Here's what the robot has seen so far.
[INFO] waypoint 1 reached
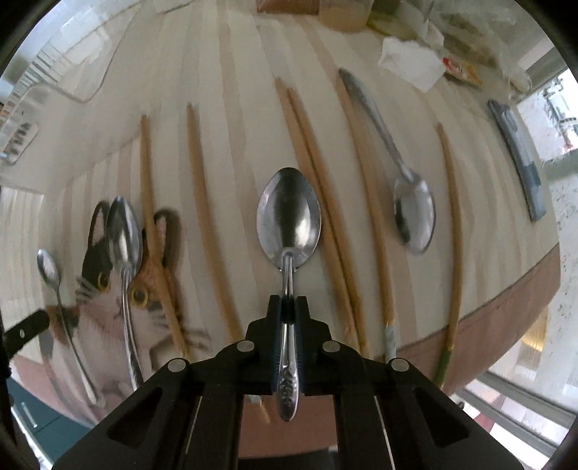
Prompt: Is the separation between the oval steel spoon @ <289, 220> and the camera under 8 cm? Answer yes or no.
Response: no

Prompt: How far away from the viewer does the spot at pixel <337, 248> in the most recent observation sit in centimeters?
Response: approximately 11.9 cm

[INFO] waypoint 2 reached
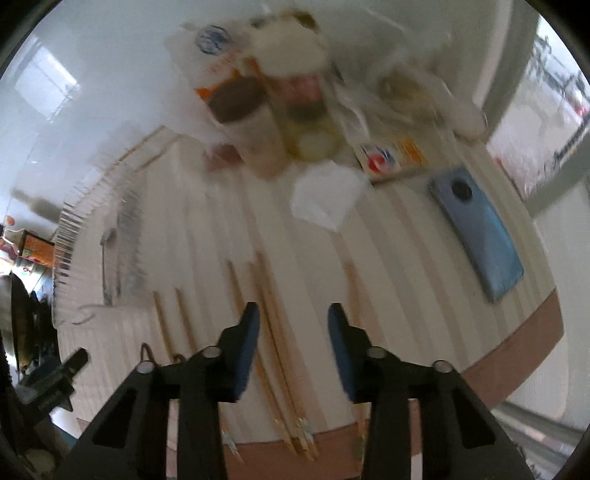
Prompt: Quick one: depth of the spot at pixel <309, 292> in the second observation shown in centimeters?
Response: approximately 22.6 cm

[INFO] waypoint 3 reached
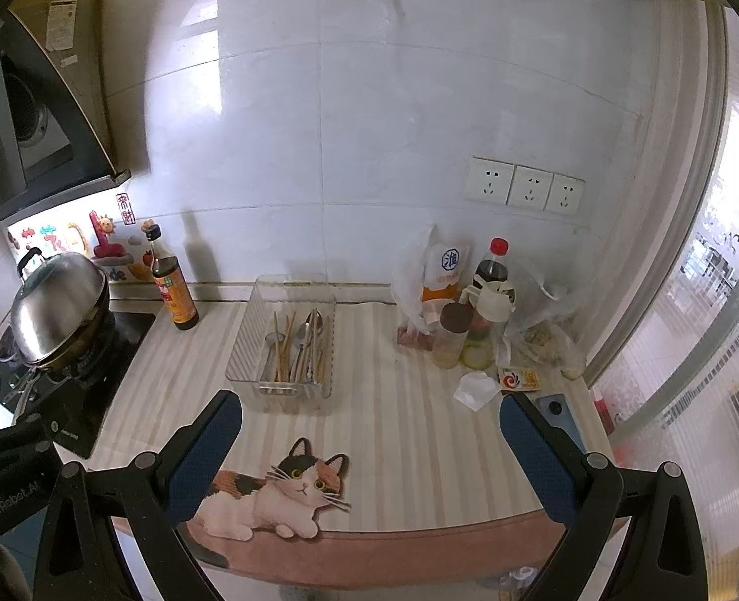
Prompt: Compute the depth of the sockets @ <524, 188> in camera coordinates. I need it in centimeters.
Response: approximately 53.5 cm

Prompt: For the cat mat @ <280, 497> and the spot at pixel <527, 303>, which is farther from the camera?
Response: the spot at pixel <527, 303>

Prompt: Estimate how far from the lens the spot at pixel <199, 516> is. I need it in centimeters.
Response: approximately 31.9 cm

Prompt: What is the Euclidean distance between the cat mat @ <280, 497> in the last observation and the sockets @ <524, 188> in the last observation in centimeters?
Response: approximately 68.7 cm

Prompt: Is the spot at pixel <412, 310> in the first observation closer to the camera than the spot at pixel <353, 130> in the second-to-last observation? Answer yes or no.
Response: yes

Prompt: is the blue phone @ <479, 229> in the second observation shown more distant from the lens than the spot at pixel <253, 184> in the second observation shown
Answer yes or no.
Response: no

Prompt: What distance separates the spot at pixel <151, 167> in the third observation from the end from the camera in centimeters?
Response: approximately 11.7 cm

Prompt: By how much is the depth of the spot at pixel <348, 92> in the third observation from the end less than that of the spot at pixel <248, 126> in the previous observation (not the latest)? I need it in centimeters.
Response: 6.2 cm

